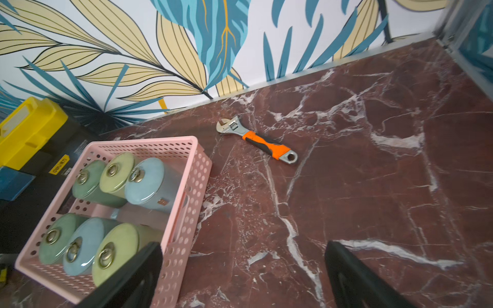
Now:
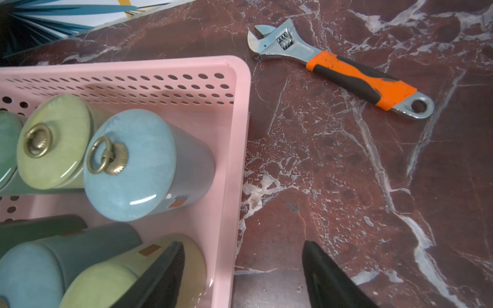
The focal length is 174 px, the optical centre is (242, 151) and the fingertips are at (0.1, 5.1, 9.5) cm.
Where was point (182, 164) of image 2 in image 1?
[166, 181]
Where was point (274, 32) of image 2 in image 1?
[229, 122]
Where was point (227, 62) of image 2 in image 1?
[190, 138]
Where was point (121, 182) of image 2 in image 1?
[139, 185]
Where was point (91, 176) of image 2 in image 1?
[128, 183]
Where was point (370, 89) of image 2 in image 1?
[268, 149]
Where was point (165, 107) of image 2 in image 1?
[171, 159]
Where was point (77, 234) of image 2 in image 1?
[114, 221]
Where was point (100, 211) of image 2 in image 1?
[128, 199]
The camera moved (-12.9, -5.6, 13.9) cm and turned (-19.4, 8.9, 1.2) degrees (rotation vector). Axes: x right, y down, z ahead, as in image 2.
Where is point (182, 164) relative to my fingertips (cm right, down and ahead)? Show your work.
Same point in image 1: (166, 181)
Lens distortion: small
Corrected for the turn = (166, 181) rotated by (19.4, -8.9, -1.2) degrees = (131, 123)
Shift in x = 131 - 182 = -51 px
Pixels from centre = 131 - 242 = -111 px
Depth = (focal length * move right - pixels from centre * move ahead) / shift = (174 * (-12.9) - (-111) * 13.9) / (-51) = (-2244.6 - (-1542.9)) / (-51) = -701.7 / (-51) = 13.8 cm
Right of the camera = (x - centre x) * depth / focal length = (182 - 242) * 13.8 / 174 = -4.8 cm
Down from the camera = (y - centre y) * depth / focal length = (164 - 151) * 13.8 / 174 = 1.0 cm
From the fingertips = (right, down, depth) - fingertips = (-4.8, 1.0, 13.8) - (0.1, 5.1, 9.5) = (-4.9, -4.1, 4.3) cm
Would closing now pinch that exact spot? no
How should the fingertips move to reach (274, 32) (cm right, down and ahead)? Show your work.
Same point in image 1: (229, 122)
Lens distortion: small
Corrected for the turn = (229, 122) rotated by (19.4, -8.9, -1.2) degrees = (196, 54)
Shift in x = 196 - 274 = -78 px
Pixels from centre = 196 - 242 = -46 px
Depth = (focal length * move right - pixels from centre * move ahead) / shift = (174 * (-12.9) - (-46) * 13.9) / (-78) = (-2244.6 - (-639.4)) / (-78) = -1605.2 / (-78) = 20.6 cm
Right of the camera ~ 3.9 cm
Down from the camera ~ -13.3 cm
From the fingertips = (right, down, depth) - fingertips = (3.9, -13.3, 20.6) - (0.1, 5.1, 9.5) = (3.8, -18.4, 11.1) cm
Would closing now pinch that exact spot? no
